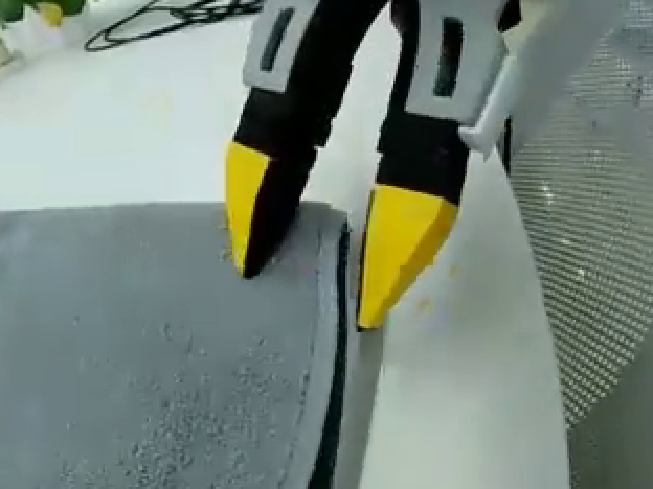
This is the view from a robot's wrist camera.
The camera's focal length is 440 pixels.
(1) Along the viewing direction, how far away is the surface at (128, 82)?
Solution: Depth: 38.2 centimeters.
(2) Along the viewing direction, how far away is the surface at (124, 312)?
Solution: Depth: 15.0 centimeters.
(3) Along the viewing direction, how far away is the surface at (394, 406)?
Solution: Depth: 14.4 centimeters.
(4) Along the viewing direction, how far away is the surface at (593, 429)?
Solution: Depth: 14.0 centimeters.
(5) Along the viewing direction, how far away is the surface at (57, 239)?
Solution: Depth: 18.1 centimeters.
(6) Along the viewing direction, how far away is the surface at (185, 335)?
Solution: Depth: 14.3 centimeters.
